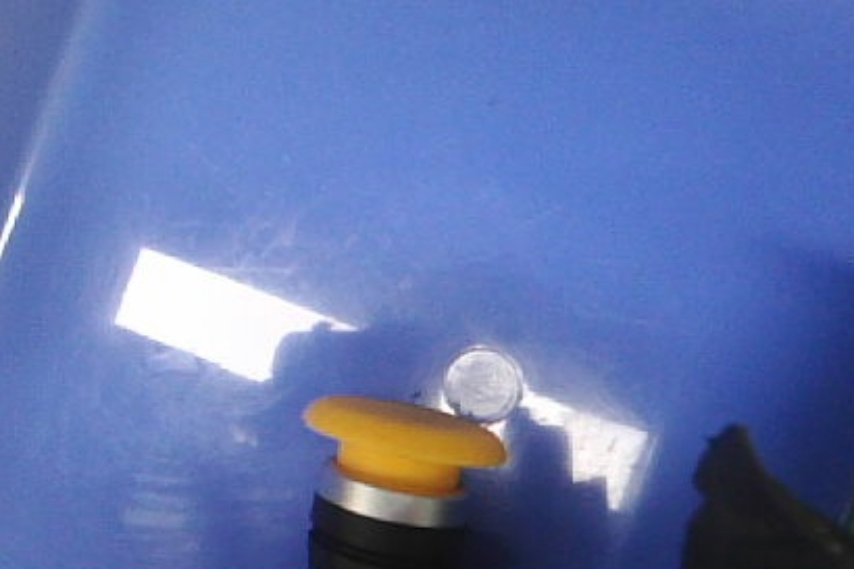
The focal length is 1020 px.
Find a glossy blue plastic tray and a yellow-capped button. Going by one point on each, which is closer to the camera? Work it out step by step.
Glossy blue plastic tray: at (213, 149), depth ≈ 22.4 cm
Yellow-capped button: at (403, 449), depth ≈ 18.4 cm
Depths: 18.4 < 22.4
Closer: yellow-capped button
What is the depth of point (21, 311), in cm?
22.4
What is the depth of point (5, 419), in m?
0.223
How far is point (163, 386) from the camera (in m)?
0.221
